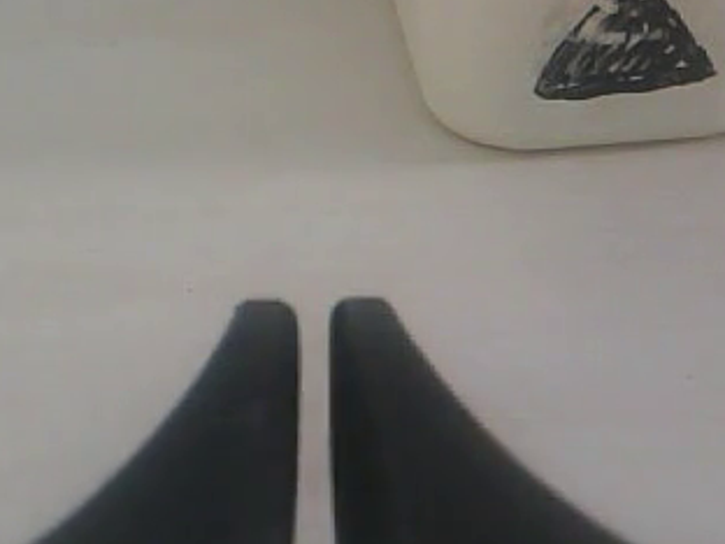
<question>Depth check: is the point at x=335, y=80 in front of the point at x=670, y=59 from the camera's point of view? Return a boolean.</question>
<answer>False</answer>
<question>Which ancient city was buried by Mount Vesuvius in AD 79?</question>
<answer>Pompeii was buried by the eruption of Mount Vesuvius in AD 79.</answer>
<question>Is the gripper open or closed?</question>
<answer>The gripper is nearly closed, with just a narrow gap between its fingers.</answer>
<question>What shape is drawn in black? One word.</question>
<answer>Triangle</answer>
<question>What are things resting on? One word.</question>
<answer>Table</answer>
